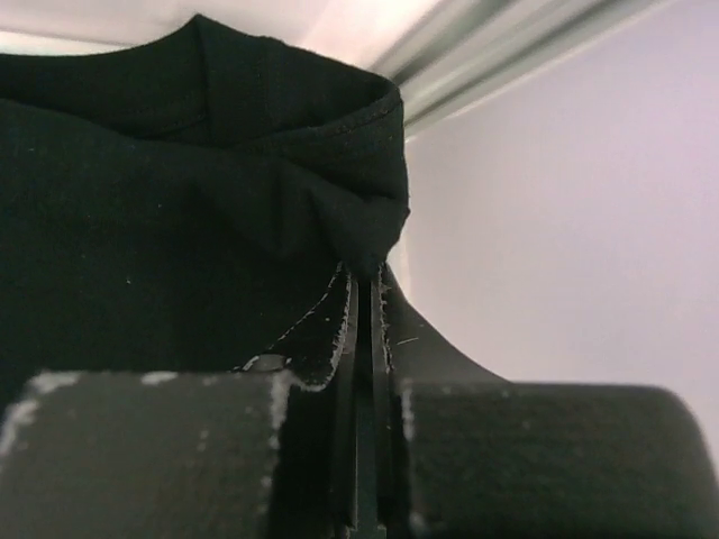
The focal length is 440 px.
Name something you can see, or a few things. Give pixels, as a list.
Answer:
- black t-shirt [167,191]

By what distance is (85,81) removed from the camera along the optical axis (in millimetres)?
262
